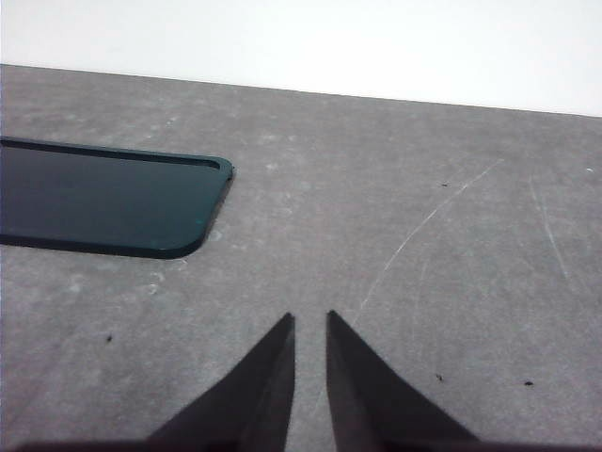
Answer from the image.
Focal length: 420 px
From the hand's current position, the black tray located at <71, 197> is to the left.
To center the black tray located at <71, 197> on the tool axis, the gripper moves 20.6cm to the left and 4.0cm down.
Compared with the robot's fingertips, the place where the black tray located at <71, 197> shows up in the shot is higher.
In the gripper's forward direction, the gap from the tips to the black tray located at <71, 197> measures 25.0cm.
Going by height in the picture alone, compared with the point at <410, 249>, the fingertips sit lower.
